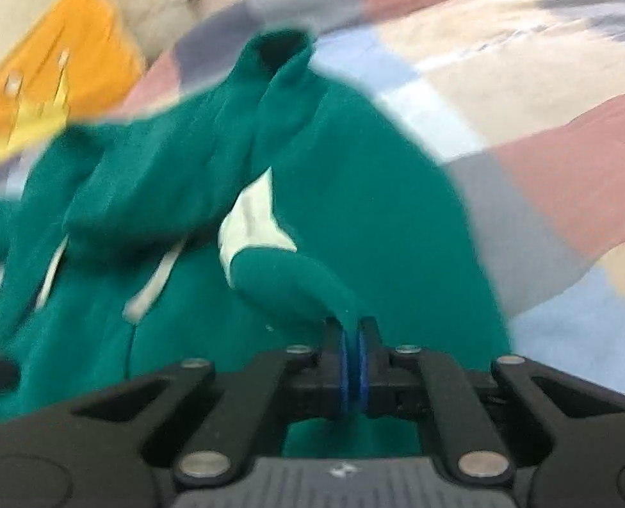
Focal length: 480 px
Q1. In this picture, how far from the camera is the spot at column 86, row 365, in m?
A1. 0.304 m

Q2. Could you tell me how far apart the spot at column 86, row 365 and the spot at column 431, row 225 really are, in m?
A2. 0.256 m

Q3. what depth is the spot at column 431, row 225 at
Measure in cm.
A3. 29.6 cm

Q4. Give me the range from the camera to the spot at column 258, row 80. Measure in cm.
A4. 50.5 cm

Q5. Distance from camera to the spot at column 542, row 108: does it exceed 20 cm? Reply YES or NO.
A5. YES

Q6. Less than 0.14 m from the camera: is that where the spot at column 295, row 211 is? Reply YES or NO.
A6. NO

